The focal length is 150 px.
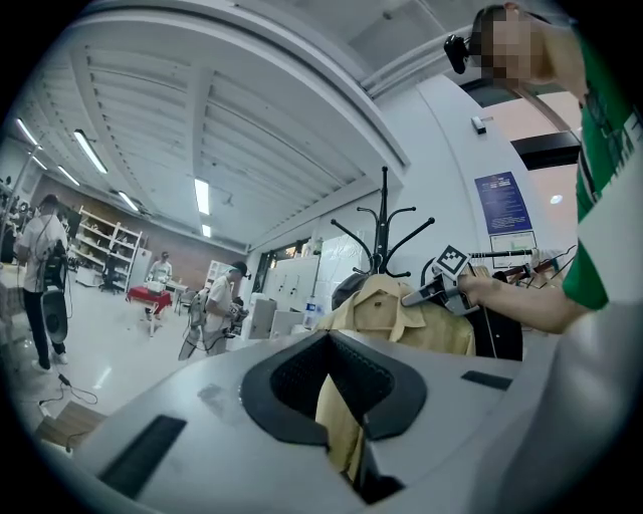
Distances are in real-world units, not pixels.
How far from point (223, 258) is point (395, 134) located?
5.073 meters

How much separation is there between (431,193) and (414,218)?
0.875 ft

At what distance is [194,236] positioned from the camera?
386.8cm

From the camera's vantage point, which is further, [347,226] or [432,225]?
[347,226]

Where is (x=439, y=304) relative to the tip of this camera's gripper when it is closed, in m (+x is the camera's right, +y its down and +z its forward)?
(0.281, 0.068, 0.206)

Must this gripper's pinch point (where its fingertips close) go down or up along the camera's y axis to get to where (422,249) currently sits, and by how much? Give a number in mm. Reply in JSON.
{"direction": "up", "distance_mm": 103}

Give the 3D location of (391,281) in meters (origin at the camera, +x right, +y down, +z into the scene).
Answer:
(0.190, 0.072, 0.401)

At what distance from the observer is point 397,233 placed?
1.229m

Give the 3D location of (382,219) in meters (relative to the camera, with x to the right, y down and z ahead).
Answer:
(0.233, -0.147, 0.572)

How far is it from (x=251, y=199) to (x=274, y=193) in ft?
1.926

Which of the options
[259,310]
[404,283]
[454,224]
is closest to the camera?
[404,283]

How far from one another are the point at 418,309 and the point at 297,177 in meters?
2.007

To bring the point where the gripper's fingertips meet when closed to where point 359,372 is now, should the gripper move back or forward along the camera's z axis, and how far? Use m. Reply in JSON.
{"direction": "back", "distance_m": 0.038}

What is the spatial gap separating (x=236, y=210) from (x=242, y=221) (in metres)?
0.587

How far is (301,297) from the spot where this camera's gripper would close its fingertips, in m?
1.158

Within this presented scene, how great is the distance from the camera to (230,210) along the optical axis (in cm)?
300.8

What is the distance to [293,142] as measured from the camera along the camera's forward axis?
1346mm

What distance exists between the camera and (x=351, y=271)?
0.899 metres

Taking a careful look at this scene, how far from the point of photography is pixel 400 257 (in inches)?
44.84

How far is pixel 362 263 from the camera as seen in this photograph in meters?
0.862

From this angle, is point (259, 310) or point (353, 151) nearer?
point (353, 151)

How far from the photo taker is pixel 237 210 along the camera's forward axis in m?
2.973

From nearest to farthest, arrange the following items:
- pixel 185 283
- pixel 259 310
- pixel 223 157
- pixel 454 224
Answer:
pixel 454 224, pixel 259 310, pixel 223 157, pixel 185 283

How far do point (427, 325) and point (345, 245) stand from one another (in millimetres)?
761

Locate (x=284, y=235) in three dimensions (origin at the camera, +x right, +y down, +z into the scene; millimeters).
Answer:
(-840, -450, 3206)

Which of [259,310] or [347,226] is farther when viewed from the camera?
[347,226]

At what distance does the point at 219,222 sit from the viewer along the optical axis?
3.778 m
